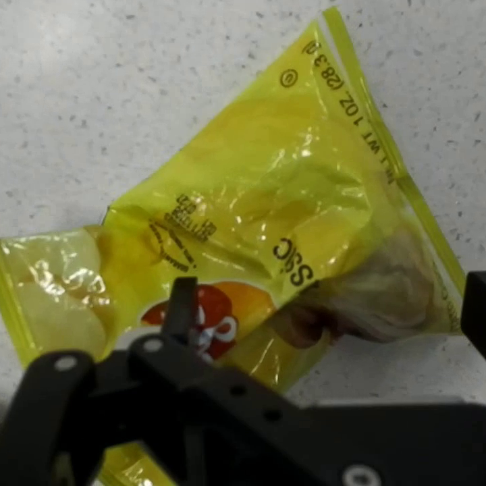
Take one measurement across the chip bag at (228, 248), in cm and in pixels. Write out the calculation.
True span ≈ 14.7 cm
Edge pixels: (17, 349), (403, 165)
Span in pixels = √((403 - 17)² + (349 - 165)²) = 428 px
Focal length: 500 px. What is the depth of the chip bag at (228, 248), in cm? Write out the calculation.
Depth = focal length × true span / span in pixels = 500 × 14.7 / 428 = 17.2 cm
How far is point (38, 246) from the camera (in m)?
0.151
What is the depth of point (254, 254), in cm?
15.7
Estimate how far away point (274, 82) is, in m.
0.170
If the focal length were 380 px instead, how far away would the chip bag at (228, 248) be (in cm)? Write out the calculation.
Depth = focal length × true span / span in pixels = 380 × 14.7 / 428 = 13.1 cm
